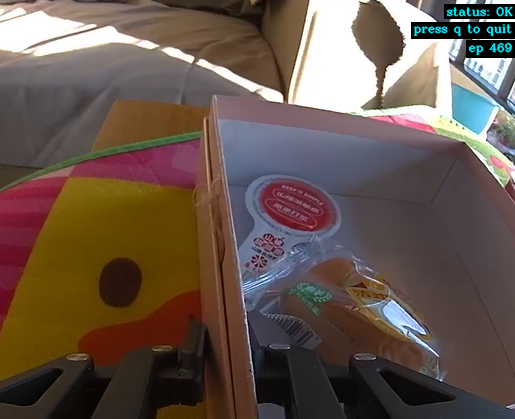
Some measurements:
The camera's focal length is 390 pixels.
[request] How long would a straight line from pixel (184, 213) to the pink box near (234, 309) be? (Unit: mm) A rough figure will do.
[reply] Around 135 mm, point to point.
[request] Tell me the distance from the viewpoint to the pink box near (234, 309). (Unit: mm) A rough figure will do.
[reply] The camera is 110 mm from the pink box near (234, 309).
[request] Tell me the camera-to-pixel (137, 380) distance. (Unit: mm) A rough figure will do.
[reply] About 75 mm from the camera.
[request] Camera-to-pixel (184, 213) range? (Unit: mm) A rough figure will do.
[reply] 236 mm, roughly.
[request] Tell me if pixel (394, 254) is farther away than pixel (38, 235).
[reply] Yes.
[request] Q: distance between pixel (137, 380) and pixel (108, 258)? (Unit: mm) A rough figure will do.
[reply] Around 132 mm.
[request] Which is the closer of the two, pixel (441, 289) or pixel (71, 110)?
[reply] Pixel (441, 289) is the nearer one.
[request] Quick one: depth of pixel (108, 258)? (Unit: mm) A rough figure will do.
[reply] Close to 195 mm.
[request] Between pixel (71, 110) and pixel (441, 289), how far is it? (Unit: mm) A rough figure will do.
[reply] Roughly 611 mm in a straight line.
